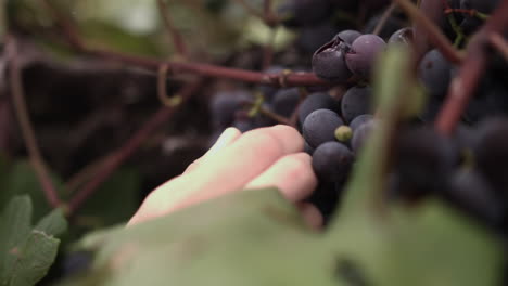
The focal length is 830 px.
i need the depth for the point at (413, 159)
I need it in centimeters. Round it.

~16 centimeters

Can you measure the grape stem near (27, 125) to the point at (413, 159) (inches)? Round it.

~9 inches

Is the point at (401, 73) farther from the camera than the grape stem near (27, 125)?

No

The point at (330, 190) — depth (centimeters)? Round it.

~20 centimeters

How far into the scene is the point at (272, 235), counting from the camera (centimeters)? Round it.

~16 centimeters

